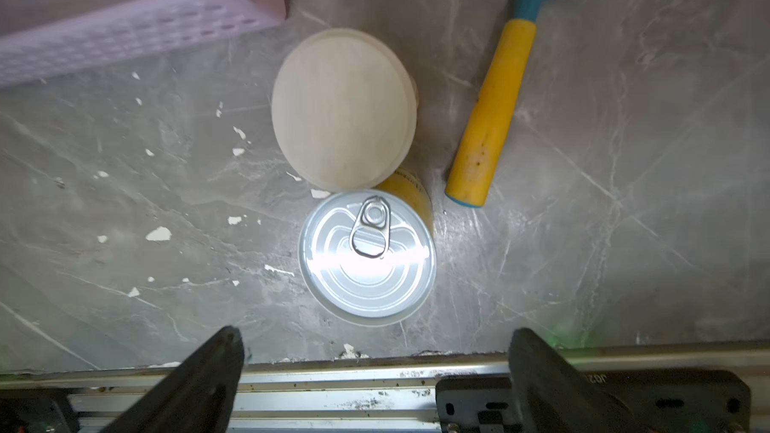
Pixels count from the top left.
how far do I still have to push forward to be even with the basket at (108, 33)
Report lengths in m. 0.098 metres
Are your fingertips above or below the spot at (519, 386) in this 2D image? above
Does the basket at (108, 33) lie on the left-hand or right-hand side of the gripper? left
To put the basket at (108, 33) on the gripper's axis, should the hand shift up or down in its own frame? up
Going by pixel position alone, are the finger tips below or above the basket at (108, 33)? below
